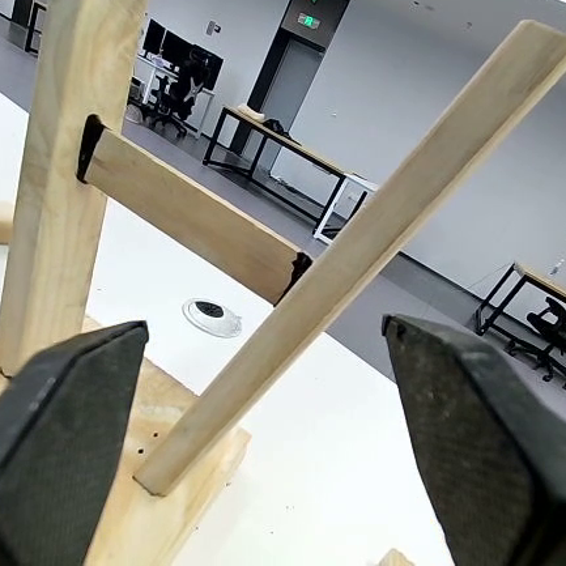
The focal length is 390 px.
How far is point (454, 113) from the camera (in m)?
0.119
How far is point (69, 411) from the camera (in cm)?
6.6
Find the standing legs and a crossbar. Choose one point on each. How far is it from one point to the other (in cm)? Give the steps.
Standing legs: at (81, 136), depth ≈ 17.1 cm
Crossbar: at (194, 212), depth ≈ 16.6 cm
Difference across the image ≈ 5.9 cm
Depth difference = 17.1 - 16.6 = 0.5 cm
Total distance = √(difference across the image² + depth difference²) = √(5.9² + 0.5²) = 5.9 cm
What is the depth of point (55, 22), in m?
0.150
